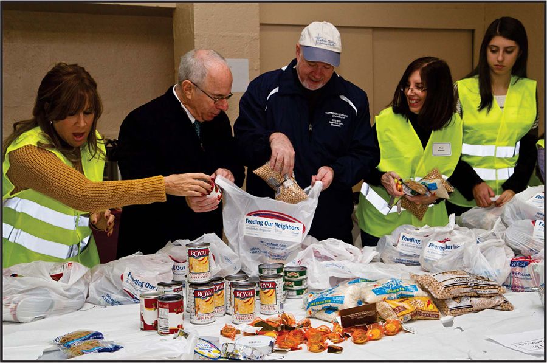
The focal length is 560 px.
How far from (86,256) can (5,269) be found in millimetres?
425

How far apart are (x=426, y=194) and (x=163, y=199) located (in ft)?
4.39

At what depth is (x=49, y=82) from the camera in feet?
7.25

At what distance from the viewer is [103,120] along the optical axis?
4992 mm

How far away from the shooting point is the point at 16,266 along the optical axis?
210 centimetres

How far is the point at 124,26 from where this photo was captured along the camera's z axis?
197 inches

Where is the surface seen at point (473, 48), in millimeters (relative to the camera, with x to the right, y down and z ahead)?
(2171, -1441, 6078)

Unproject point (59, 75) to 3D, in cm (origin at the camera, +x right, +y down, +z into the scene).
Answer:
(-84, -42, 221)

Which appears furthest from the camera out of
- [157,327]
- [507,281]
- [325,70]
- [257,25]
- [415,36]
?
[415,36]

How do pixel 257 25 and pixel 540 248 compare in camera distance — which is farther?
pixel 257 25

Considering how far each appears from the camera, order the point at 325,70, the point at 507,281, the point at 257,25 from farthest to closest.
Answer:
the point at 257,25
the point at 325,70
the point at 507,281

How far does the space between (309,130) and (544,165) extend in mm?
1159

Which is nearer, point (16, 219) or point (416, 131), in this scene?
point (16, 219)

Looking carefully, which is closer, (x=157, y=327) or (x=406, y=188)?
(x=157, y=327)

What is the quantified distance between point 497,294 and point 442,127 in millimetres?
1185

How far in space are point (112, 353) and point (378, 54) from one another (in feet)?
15.4

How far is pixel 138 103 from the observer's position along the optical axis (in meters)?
5.14

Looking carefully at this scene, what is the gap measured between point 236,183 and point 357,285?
1.02 meters

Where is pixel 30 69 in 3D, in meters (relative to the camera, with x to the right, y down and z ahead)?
(-2.03, -0.93, 4.67)

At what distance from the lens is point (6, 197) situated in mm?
2240

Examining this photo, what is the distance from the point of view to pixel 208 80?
2.52 meters

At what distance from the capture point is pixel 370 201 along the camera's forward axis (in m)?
2.95

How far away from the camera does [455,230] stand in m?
2.48
